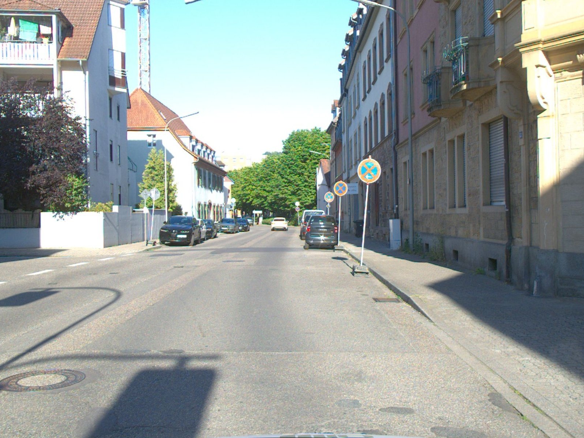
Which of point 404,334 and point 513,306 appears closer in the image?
point 404,334

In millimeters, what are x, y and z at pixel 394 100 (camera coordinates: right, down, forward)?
(4369, -4817, 25192)

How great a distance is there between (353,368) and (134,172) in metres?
43.1

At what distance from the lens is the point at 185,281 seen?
14.8 meters

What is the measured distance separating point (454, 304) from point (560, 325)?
2042mm

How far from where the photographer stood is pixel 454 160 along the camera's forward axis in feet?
55.0

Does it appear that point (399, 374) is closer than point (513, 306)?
Yes

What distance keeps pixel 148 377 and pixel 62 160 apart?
24.7m

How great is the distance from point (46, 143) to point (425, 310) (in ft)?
74.0

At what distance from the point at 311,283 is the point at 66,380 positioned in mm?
8253

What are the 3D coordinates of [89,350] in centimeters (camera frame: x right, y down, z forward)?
(-263, 163, 769)

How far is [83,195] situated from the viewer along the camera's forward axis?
93.0ft

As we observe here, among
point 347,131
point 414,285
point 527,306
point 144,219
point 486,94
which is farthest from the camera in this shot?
point 347,131

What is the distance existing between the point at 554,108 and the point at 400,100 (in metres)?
14.7

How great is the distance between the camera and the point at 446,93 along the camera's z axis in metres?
15.1

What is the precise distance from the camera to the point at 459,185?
15810mm

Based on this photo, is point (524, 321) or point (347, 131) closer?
point (524, 321)

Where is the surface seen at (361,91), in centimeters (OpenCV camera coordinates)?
(437, -762, 3695)

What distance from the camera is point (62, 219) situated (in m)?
28.5

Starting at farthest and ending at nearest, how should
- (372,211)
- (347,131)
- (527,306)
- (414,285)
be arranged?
(347,131), (372,211), (414,285), (527,306)

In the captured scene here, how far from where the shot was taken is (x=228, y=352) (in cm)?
741

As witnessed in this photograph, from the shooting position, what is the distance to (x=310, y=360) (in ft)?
22.7

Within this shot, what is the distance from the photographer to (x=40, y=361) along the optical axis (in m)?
7.26
